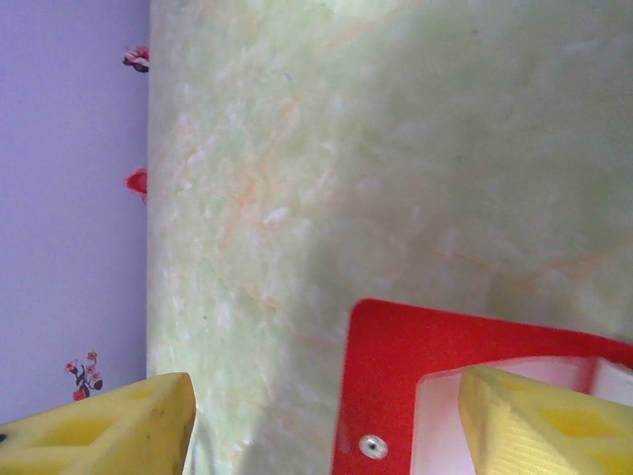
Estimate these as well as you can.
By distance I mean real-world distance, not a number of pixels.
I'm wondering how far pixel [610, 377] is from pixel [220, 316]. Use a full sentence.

A straight line from pixel [220, 316] to pixel [610, 377] would be 270mm long.

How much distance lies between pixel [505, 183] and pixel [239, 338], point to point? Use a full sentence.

distance from pixel [505, 183] to pixel [239, 338] is roughly 224mm

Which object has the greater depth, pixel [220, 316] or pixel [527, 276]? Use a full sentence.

Checking pixel [220, 316] against pixel [527, 276], the farther from the camera turns out to be pixel [220, 316].

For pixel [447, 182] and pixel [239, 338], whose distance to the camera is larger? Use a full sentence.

Between pixel [447, 182] and pixel [239, 338], the one lying at greater depth is pixel [239, 338].

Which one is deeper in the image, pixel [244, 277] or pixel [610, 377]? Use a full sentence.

Of pixel [610, 377] and pixel [244, 277], the one with the larger depth is pixel [244, 277].

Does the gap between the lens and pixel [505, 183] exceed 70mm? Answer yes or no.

Yes.

